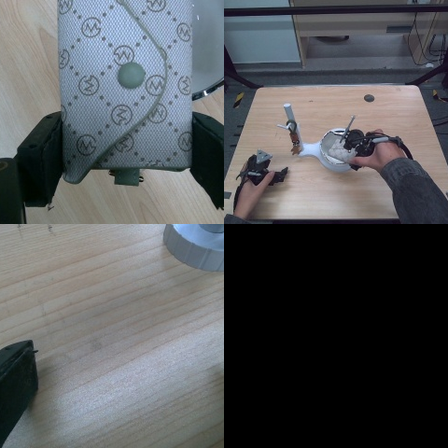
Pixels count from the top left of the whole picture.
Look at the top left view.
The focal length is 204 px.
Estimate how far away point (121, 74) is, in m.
0.081
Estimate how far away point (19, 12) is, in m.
0.207
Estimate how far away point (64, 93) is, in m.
0.085
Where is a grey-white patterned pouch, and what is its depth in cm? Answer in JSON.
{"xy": [126, 79], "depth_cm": 8.1}
